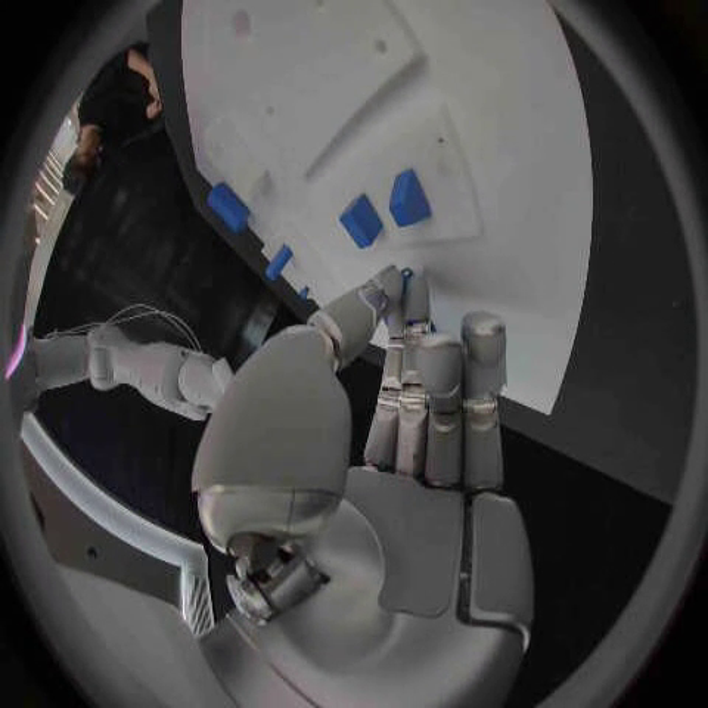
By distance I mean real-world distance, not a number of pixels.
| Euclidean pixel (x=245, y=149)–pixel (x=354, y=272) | 141 millimeters |
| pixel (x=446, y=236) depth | 89 millimeters |
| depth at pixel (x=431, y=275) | 129 millimeters |
